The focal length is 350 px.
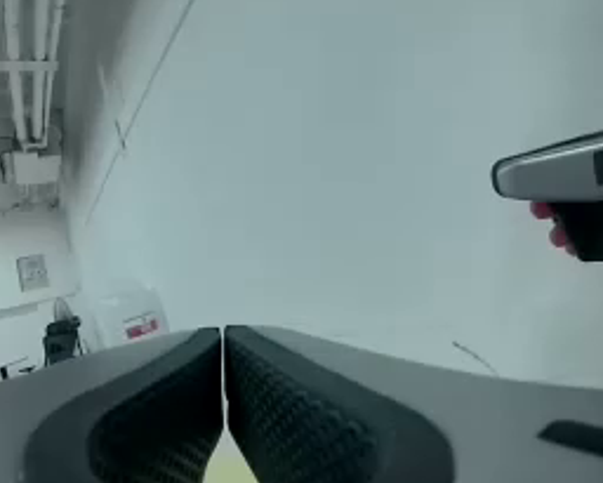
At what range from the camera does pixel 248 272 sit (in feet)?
3.728

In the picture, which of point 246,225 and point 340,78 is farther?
point 246,225

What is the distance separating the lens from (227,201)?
3.708 feet

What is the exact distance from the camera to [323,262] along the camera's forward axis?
2.871 ft

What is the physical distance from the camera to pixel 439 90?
0.563 meters

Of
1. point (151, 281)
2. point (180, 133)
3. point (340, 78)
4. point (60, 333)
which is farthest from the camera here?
point (60, 333)

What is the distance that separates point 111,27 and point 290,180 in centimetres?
159.4

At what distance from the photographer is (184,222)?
4.669ft

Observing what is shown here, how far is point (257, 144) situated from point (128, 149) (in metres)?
1.225

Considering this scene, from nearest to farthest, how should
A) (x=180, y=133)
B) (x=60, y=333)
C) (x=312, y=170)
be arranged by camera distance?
(x=312, y=170) → (x=180, y=133) → (x=60, y=333)

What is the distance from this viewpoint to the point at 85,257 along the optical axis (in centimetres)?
387.7

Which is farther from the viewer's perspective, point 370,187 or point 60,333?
point 60,333

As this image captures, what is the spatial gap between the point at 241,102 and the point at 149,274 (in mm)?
1352

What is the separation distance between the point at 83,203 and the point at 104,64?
193.4cm

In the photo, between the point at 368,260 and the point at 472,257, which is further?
the point at 368,260

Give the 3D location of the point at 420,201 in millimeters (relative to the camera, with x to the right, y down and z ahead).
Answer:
(216, -67, 653)

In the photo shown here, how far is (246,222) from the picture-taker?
108.4 cm

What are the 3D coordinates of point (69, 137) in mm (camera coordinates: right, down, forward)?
(-2410, -1024, 3079)

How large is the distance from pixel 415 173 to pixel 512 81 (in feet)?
0.738

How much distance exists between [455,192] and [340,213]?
10.42 inches

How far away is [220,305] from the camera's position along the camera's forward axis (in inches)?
52.49

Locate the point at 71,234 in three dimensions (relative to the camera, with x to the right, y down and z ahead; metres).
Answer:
(-3.367, 0.020, 4.604)

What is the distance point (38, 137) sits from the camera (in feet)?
7.759
